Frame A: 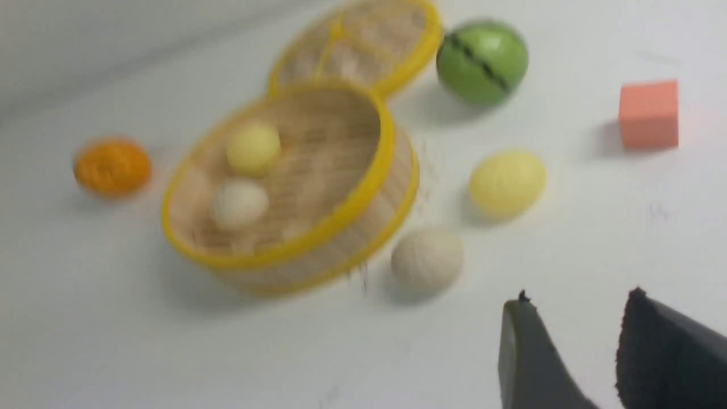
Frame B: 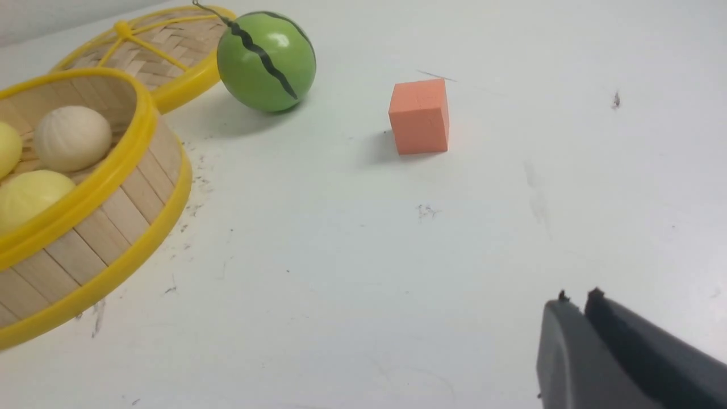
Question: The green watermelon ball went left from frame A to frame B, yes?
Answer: Yes.

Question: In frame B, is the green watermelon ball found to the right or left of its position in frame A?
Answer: Left.

